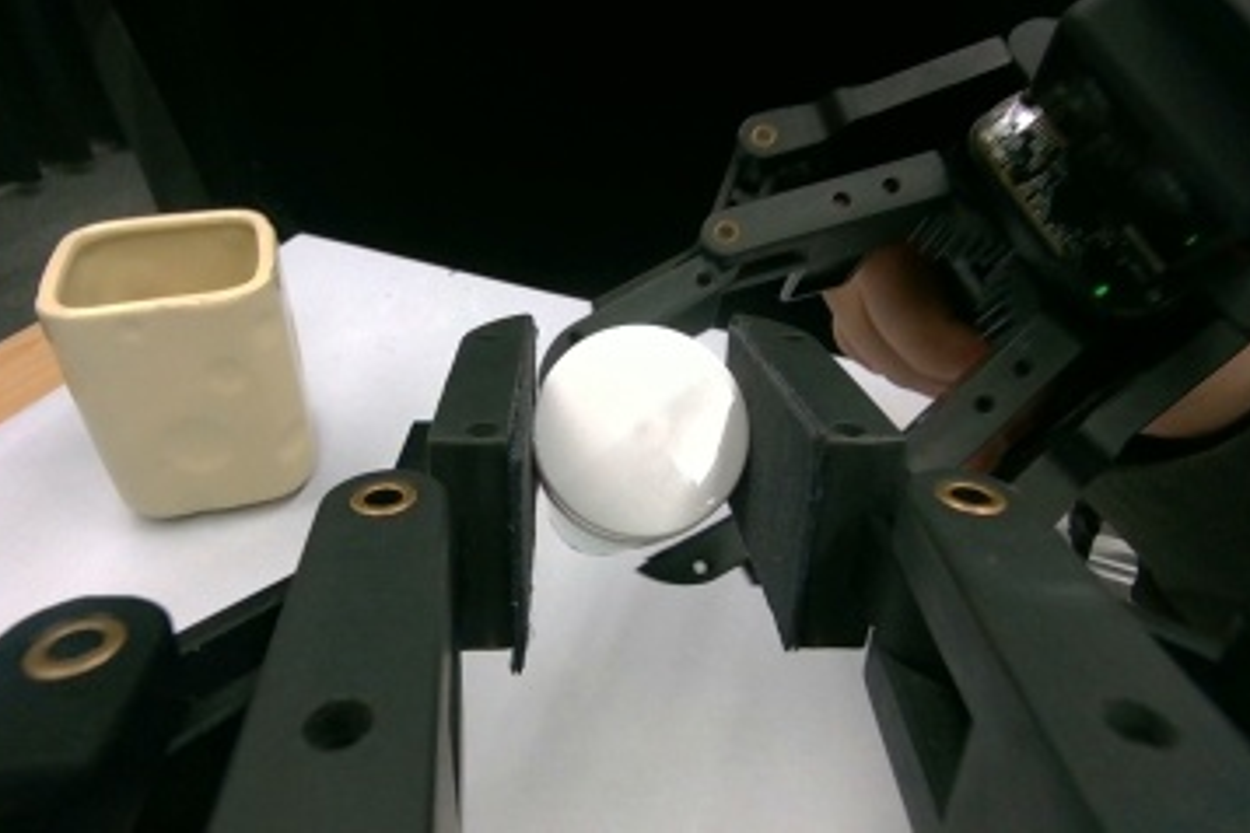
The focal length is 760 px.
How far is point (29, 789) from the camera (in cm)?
4.4
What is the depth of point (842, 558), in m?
0.078
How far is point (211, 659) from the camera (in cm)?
6.4
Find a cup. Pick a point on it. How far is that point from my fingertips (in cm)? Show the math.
Where the fingertips would meet: at (645, 427), depth ≈ 11.2 cm
Cup: at (173, 362), depth ≈ 27.8 cm
Ahead = object depth − fingertip depth = 27.8 − 11.2 = 16.6 cm
Right of the fingertips ≈ -15.9 cm
Down from the fingertips ≈ -2.1 cm
Distance = √(ahead² + right² + down²) = √(16.6² + (-15.9)² + (-2.1)²) = 23.1 cm
